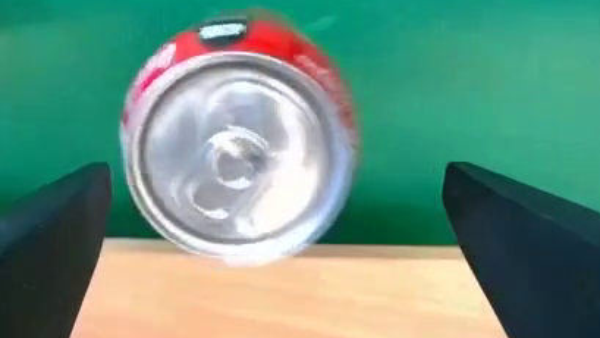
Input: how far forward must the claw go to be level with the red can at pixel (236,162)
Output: The red can at pixel (236,162) is 0.4 in ahead.
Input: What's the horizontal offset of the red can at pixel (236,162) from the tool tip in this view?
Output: My estimate is 0.5 in to the left.
